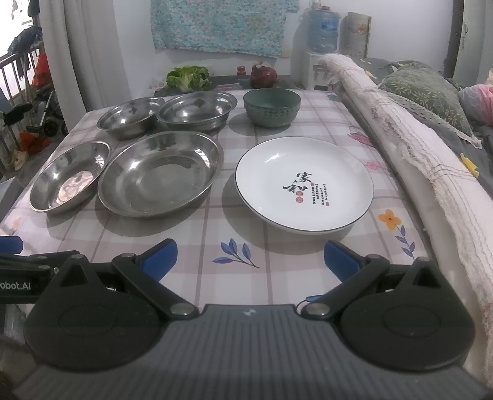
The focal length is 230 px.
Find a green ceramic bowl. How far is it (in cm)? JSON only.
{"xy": [276, 99], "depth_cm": 47.2}
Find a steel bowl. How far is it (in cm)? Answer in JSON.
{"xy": [160, 174], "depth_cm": 34.9}
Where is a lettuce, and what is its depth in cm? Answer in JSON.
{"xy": [185, 78], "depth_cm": 72.5}
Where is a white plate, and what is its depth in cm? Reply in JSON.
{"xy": [283, 175], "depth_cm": 32.6}
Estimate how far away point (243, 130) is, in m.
0.44
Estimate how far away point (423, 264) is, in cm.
6.8
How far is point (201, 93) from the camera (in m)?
0.49
